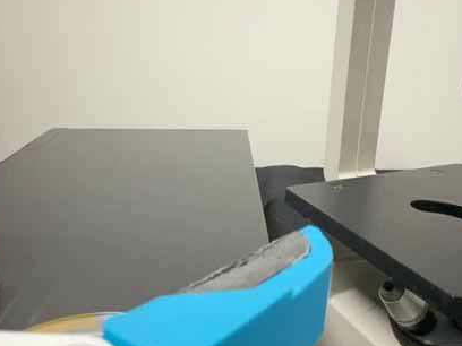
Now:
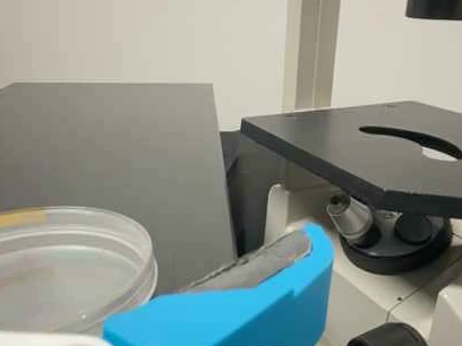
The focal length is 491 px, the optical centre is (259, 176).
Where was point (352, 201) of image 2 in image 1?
[408, 291]
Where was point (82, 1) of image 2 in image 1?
[120, 39]
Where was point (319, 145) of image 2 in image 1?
[373, 226]
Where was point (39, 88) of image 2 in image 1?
[79, 134]
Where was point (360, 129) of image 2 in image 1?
[412, 204]
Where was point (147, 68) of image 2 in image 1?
[181, 104]
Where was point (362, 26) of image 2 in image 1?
[398, 65]
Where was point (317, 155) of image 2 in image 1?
[372, 242]
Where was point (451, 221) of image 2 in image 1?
out of view
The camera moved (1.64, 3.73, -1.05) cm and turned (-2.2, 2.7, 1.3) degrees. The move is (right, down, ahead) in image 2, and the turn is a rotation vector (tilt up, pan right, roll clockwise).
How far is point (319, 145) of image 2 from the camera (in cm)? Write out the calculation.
Same point in image 1: (373, 226)
Lens distortion: small
Corrected for the turn = (373, 226) rotated by (2.2, -2.7, -1.3) degrees = (349, 204)
Parallax in y = 204 - 145 = 59 px
Pixels from centre = 204 - 176 = 28 px
Depth = (focal length · move down - pixels from centre · move ahead) / parallax = (491 · 3.73 - 28 · (-1.05)) / 59 = (1831.43 - (-29.4)) / 59 = 1860.83 / 59 = 31.5 cm
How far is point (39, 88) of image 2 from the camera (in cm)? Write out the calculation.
Same point in image 1: (79, 134)
Lens distortion: small
Corrected for the turn = (79, 134) rotated by (2.2, -2.7, -1.3) degrees = (50, 118)
Parallax in y = 118 - 88 = 30 px
Pixels from centre = 118 - 176 = -58 px
Depth = (focal length · move down - pixels from centre · move ahead) / parallax = (491 · 3.73 - (-58) · (-1.05)) / 30 = (1831.43 - 60.9) / 30 = 1770.53 / 30 = 59.0 cm
